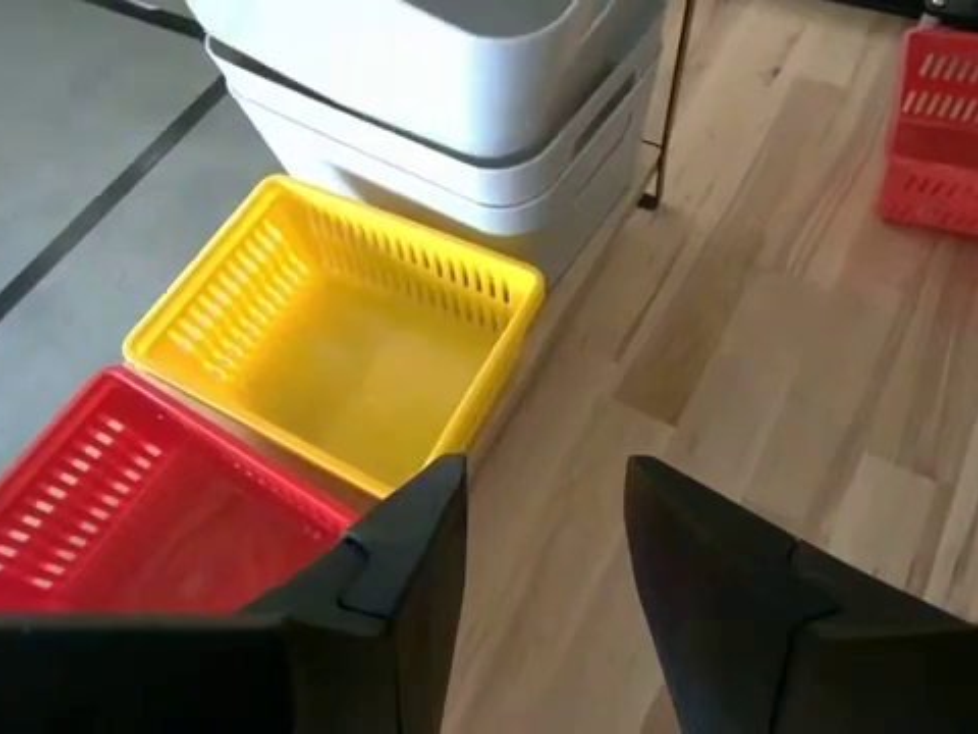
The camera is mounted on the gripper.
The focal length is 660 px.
<question>how far is the white basket near (x=467, y=72) in front of gripper along the direction its pointing
[a] 26 cm
[b] 17 cm</question>
<answer>[b] 17 cm</answer>
<question>I need to center on the white basket near (x=467, y=72). Shift left or right?
[a] left
[b] right</question>
<answer>[a] left</answer>
<question>how far in front of the tool tip is the yellow basket near (x=337, y=325), along the approach
[a] 13 cm
[b] 29 cm</question>
<answer>[b] 29 cm</answer>
<question>Is the yellow basket near (x=337, y=325) rightward of where the gripper currently is?
[a] No
[b] Yes</question>
<answer>[a] No</answer>
<question>by how far is the white basket near (x=467, y=72) above or below the gripper axis in the wrist cam image
[a] 8 cm down
[b] 8 cm up</question>
<answer>[b] 8 cm up</answer>
